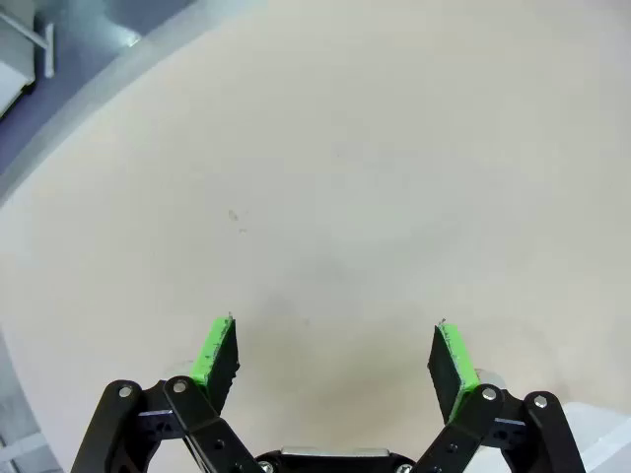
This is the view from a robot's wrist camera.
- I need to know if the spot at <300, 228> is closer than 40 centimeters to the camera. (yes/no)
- Yes.
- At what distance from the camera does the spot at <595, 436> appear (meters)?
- About 0.19 meters.
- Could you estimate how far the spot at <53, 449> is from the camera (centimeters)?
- About 26 centimeters.
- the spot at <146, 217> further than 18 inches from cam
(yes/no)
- No.
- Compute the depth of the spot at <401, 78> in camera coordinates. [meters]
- About 0.25 meters.
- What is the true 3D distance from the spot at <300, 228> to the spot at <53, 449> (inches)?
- About 14 inches.
